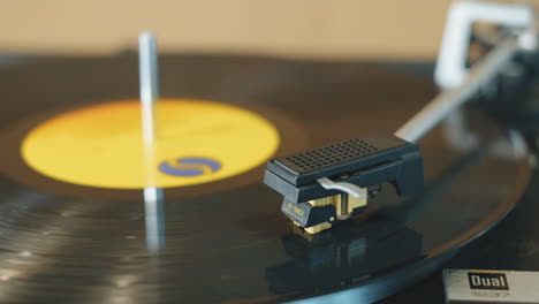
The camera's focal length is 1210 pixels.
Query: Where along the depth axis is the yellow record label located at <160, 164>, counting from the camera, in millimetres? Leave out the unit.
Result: 454
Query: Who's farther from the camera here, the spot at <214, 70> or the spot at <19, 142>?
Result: spot at <214, 70>
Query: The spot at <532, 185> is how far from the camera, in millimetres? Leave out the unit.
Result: 445
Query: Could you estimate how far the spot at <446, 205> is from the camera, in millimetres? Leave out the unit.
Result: 411
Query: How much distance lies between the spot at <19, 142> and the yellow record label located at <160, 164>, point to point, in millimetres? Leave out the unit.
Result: 59
